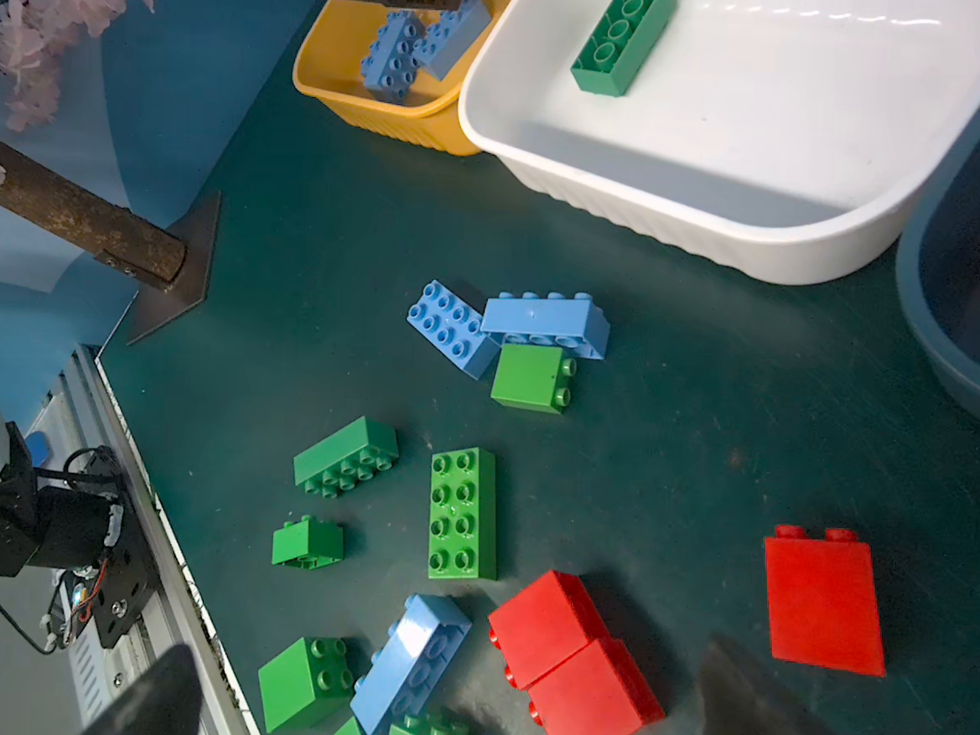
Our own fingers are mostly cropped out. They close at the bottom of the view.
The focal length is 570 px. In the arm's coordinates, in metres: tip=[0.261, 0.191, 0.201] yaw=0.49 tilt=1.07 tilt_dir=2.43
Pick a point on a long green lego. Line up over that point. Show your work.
Long green lego: at (356, 453)
Going straight down, the gripper lands at: (683, 670)
Gap right in the image: about -0.167 m
Gap up in the image: about 0.114 m
Image right, in the arm's axes = (cos(yaw), sin(yaw)) = (cos(0.49), sin(0.49)) = (0.882, 0.471)
Image up, in the arm's axes = (-sin(yaw), cos(yaw)) = (-0.471, 0.882)
Move = gap right * image right + gap up * image up = -0.167 * (0.882, 0.471) + 0.114 * (-0.471, 0.882) = (-0.201, 0.022) m
New position = tip + move = (0.261, 0.191) + (-0.201, 0.022) = (0.060, 0.213) m
Distance to move = sqrt((-0.201)^2 + 0.022^2) = 0.202 m
Already lined up (within 0.02 m)? 0.202 >= 0.02, so no
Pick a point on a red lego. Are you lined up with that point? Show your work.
Red lego: at (820, 575)
Going straight down, the gripper lands at: (683, 670)
Gap right in the image: about 0.058 m
Gap up in the image: about 0.027 m
Image right, in the arm's axes = (cos(yaw), sin(yaw)) = (cos(0.49), sin(0.49)) = (0.882, 0.471)
Image up, in the arm's axes = (-sin(yaw), cos(yaw)) = (-0.471, 0.882)
Move = gap right * image right + gap up * image up = 0.058 * (0.882, 0.471) + 0.027 * (-0.471, 0.882) = (0.038, 0.051) m
New position = tip + move = (0.261, 0.191) + (0.038, 0.051) = (0.299, 0.242) m
Distance to move = sqrt(0.038^2 + 0.051^2) = 0.064 m
Lined up (within 0.02 m)? 0.064 >= 0.02, so no
